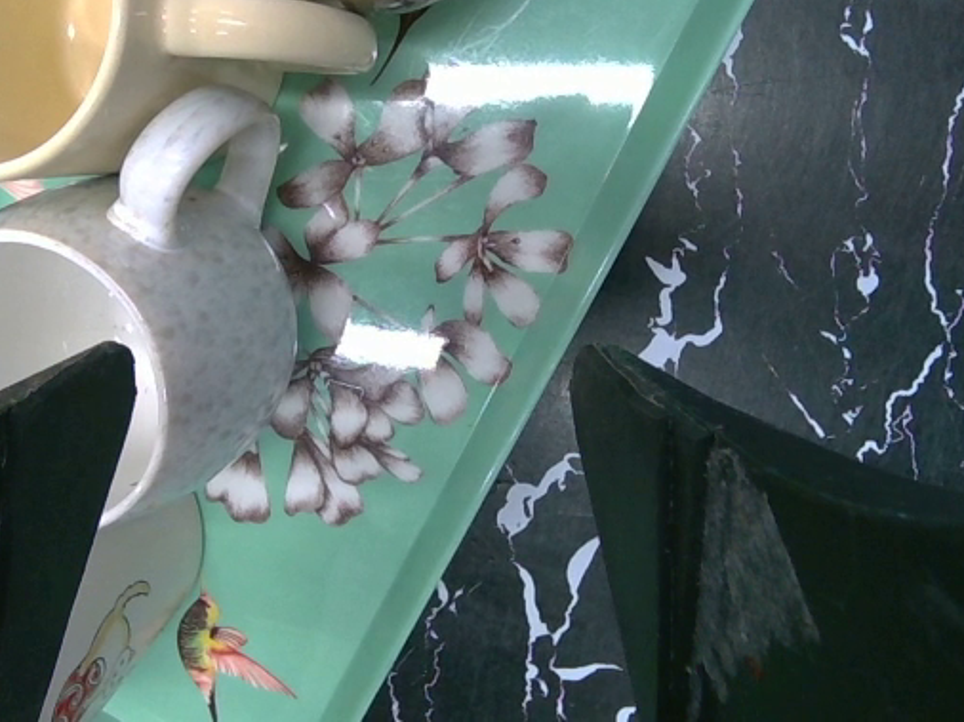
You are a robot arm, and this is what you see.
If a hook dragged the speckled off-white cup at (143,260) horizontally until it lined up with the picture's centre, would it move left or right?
right
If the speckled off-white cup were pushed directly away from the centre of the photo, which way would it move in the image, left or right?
left
